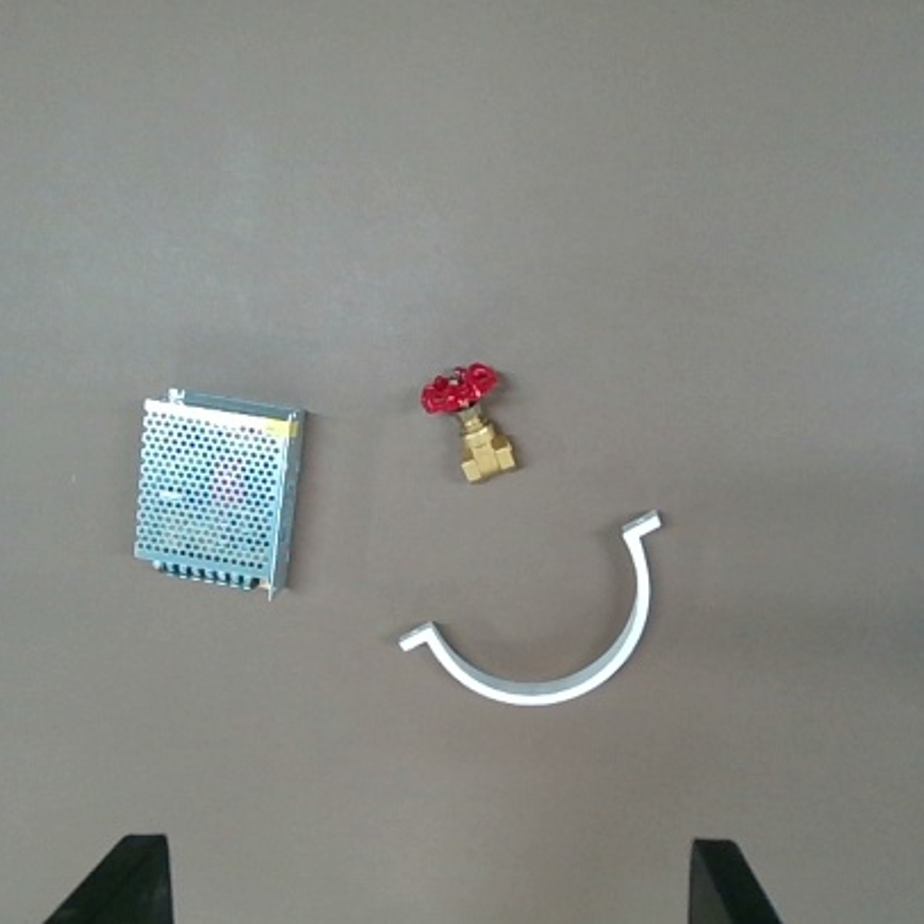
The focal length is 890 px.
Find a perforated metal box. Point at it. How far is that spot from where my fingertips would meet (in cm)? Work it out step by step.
Where the fingertips would meet: at (429, 887), depth: about 16.4 cm
Perforated metal box: at (217, 458), depth: about 59.1 cm
Forward = object depth - fingertip depth = 59.1 - 16.4 = 42.7 cm
Right of the fingertips: about -16.9 cm
Down from the fingertips: about -12.6 cm
Straight-line distance = sqrt(forward^2 + right^2 + down^2) = sqrt(42.7^2 + (-16.9)^2 + (-12.6)^2) = 47.6 cm
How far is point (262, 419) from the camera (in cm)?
57.9
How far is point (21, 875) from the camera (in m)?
0.71
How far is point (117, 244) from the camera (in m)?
0.60
